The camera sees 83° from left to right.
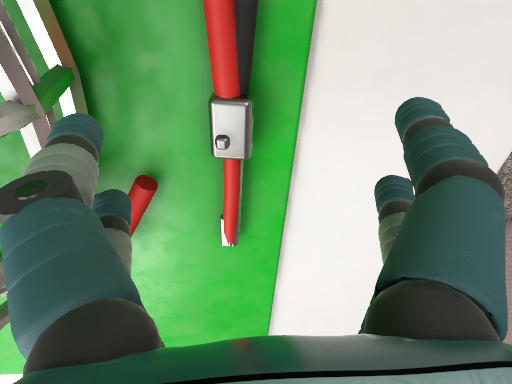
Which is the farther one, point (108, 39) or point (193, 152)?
point (193, 152)

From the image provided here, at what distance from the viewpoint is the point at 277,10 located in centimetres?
20.7

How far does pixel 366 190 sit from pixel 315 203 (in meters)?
0.059

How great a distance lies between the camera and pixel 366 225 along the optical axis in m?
0.364

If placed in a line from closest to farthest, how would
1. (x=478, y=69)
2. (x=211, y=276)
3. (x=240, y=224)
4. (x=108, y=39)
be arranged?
(x=108, y=39), (x=478, y=69), (x=240, y=224), (x=211, y=276)

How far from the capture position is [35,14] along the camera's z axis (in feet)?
0.611

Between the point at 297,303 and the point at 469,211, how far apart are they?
1.476 ft

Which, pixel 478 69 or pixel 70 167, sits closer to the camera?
pixel 70 167

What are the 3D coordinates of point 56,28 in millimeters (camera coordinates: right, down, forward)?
(-136, -112, 197)

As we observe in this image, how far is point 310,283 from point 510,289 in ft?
5.531

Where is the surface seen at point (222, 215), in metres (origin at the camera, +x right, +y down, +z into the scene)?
(-0.036, 0.025, 0.311)

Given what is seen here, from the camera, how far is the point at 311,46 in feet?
0.762

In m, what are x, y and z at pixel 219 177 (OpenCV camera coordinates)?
(-0.037, -0.015, 0.295)

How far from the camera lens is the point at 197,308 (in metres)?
0.447

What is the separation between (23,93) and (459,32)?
30.6 cm

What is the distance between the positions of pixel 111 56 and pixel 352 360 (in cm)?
25.5

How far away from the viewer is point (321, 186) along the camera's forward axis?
32.2cm

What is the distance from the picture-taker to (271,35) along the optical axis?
0.712 ft

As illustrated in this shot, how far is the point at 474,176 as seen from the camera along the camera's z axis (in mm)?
68

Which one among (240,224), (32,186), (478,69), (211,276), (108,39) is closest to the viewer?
(32,186)

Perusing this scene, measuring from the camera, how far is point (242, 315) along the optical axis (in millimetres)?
466

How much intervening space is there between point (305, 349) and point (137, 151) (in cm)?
27.0

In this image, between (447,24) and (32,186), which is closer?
(32,186)
